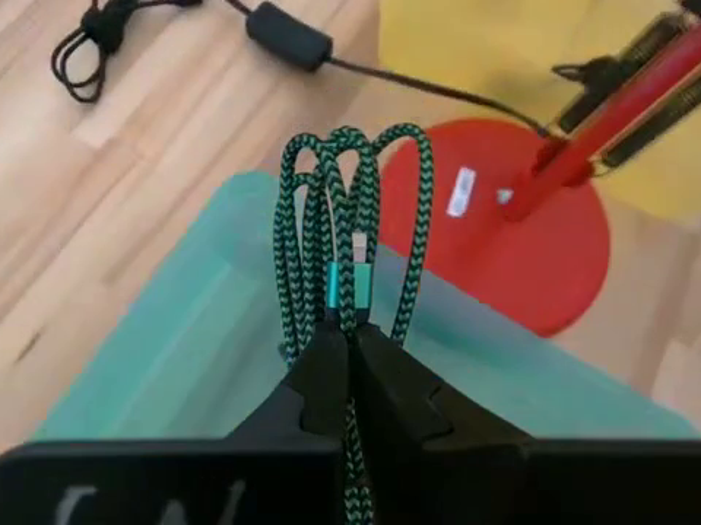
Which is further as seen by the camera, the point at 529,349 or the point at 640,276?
the point at 640,276

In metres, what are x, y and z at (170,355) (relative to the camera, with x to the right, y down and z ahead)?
(-0.104, 0.053, 0.262)

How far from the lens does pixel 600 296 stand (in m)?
0.319

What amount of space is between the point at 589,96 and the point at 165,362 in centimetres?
24.6

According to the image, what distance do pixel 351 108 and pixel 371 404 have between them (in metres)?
0.283

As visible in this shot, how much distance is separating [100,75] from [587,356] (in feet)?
1.204

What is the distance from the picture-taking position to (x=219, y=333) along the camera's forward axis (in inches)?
10.66

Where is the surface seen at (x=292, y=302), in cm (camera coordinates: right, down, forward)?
(-1.5, 1.0, 11.9)

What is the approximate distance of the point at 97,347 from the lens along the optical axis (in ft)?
0.841

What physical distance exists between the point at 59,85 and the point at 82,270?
135 mm

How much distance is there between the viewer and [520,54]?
0.369 m

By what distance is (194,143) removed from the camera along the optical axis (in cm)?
30.6

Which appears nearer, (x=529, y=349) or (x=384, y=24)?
(x=529, y=349)

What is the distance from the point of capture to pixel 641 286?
0.326 meters

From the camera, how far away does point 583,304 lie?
0.289 metres

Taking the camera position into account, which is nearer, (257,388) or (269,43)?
(257,388)

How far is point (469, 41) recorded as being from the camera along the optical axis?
29.3cm
